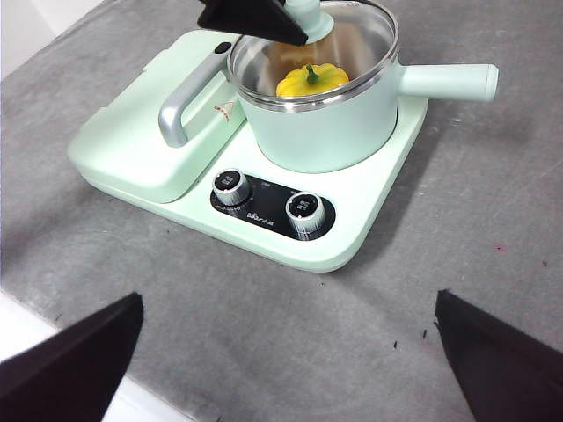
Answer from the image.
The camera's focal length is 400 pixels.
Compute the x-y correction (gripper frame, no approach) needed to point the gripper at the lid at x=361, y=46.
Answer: right 7.0 cm; up 8.1 cm
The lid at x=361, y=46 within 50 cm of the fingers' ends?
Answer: yes
